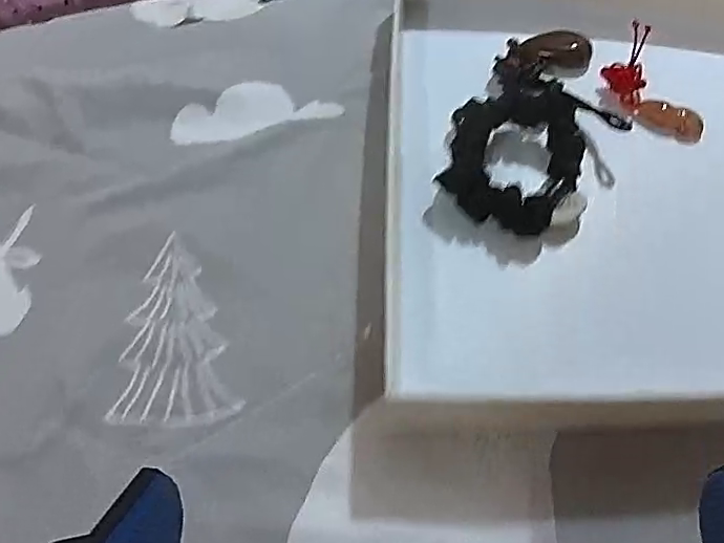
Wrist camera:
Q: Suppose the image is mirrored across its horizontal midline. Is the black scrunchie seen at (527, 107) then left or right of centre?
1) left
2) right
A: 2
Q: If this photo were rotated 180 degrees, which side would the black scrunchie be on, left or right?
1) right
2) left
A: 2
